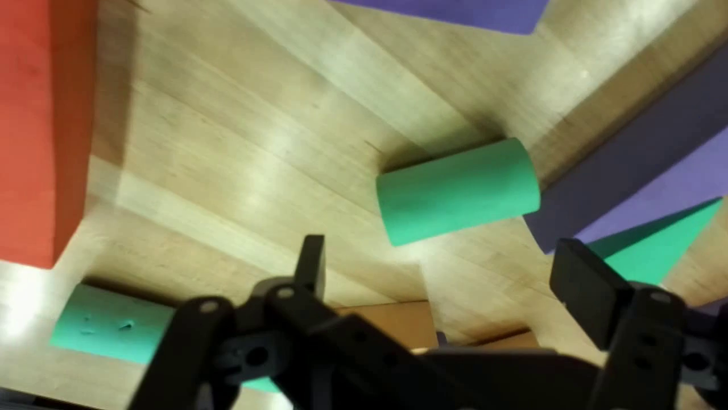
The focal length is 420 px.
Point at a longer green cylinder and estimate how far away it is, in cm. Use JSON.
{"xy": [113, 322], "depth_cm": 25.6}
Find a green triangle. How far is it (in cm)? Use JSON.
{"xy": [665, 244], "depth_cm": 22.3}
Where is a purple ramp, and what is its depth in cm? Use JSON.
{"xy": [620, 159], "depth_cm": 20.8}
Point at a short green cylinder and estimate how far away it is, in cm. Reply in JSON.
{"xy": [458, 191], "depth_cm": 19.7}
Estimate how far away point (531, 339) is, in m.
0.329
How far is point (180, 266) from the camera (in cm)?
26.8
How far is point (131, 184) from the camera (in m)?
0.222
